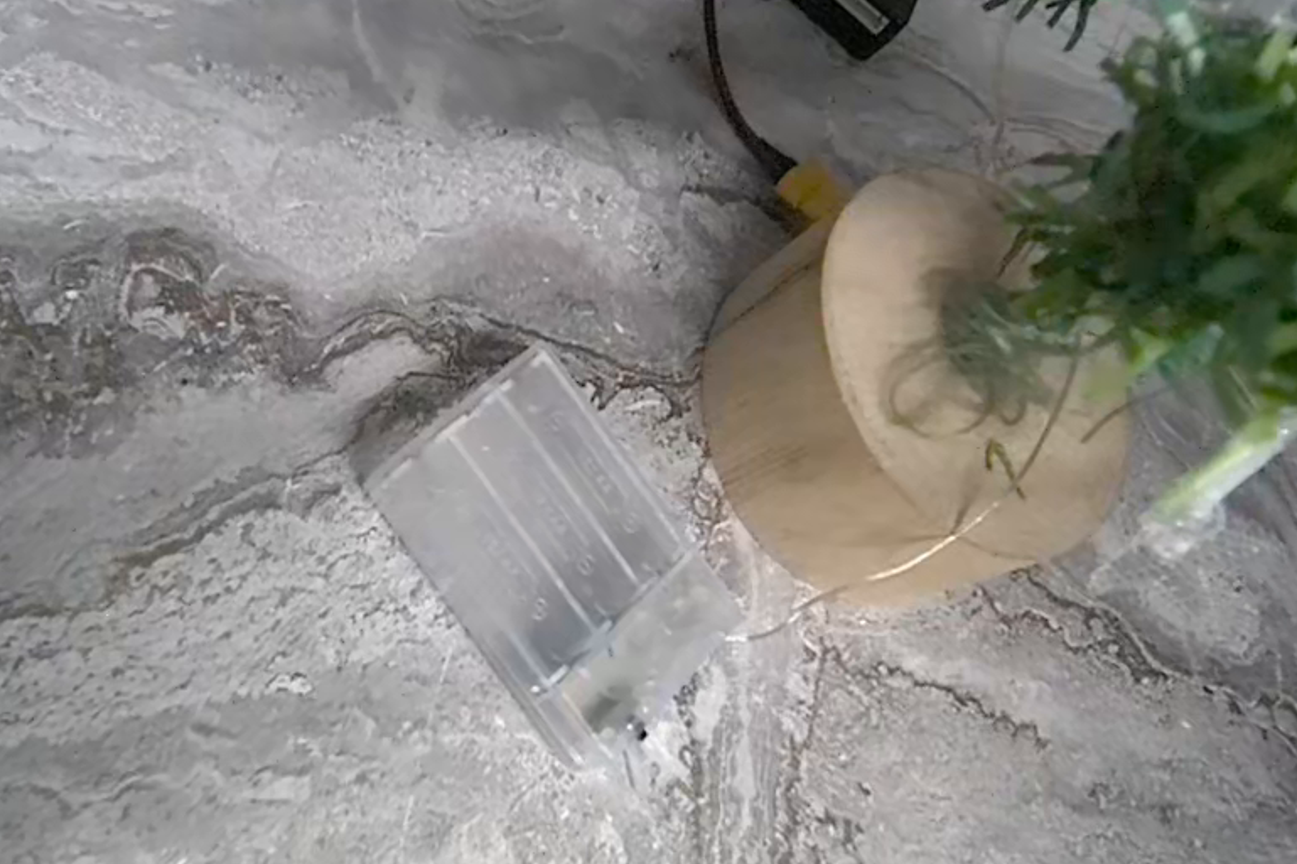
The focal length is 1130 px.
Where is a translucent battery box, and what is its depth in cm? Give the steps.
Position in the image: (543, 537)
Edge pixels: (450, 412), (668, 704)
Size in the image = sqrt((668 - 450)^2 + (704 - 412)^2) = 364 px
Actual size ≈ 7.6 cm
Distance = focal length * actual size / size in the image = 1130 * 7.6 / 364 = 23.6 cm
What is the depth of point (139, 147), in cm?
25.5
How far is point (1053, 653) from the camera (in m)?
0.317
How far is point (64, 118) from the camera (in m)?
0.250
